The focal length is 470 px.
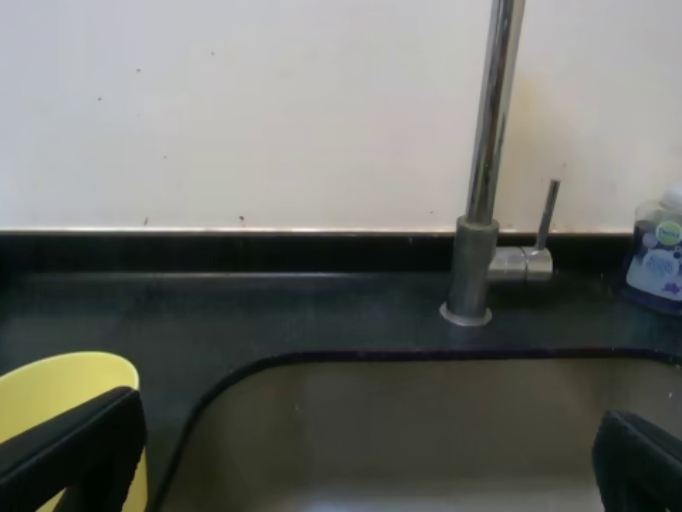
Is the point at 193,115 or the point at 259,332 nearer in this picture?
the point at 259,332

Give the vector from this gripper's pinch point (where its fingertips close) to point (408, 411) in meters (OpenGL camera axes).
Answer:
(0.051, -0.099, -0.287)

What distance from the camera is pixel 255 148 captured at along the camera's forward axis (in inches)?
18.23

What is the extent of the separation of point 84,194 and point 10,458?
0.474 meters

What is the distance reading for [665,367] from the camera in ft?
1.230

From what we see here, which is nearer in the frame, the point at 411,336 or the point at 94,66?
the point at 411,336

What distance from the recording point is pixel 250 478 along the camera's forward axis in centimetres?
35.1

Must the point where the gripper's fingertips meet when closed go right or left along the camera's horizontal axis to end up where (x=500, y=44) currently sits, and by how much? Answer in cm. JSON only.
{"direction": "right", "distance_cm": 11.1}

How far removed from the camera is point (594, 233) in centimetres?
48.8

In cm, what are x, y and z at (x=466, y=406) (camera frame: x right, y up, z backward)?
(10.7, -12.7, -38.6)

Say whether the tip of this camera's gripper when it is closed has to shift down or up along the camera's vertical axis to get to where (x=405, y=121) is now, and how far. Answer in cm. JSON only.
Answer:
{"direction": "up", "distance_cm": 16.2}

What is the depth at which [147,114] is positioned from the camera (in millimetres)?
451

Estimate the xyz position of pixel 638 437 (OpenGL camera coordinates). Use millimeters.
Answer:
(53, -32, -79)

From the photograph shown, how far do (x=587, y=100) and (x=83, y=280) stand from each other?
54.0 centimetres

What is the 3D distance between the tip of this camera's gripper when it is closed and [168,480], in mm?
231

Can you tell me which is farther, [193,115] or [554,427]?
[193,115]

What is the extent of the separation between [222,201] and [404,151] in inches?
7.55

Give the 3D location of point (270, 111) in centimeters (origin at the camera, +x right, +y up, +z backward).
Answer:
(-6.6, 13.7, -44.9)

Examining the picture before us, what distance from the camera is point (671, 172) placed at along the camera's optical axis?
470 millimetres

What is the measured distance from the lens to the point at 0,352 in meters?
0.396

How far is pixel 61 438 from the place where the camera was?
7.6cm

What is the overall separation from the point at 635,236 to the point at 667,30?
0.194m

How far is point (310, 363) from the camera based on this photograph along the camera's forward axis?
0.382m

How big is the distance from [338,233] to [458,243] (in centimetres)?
13.6

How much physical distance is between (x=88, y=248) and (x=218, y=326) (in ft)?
0.594
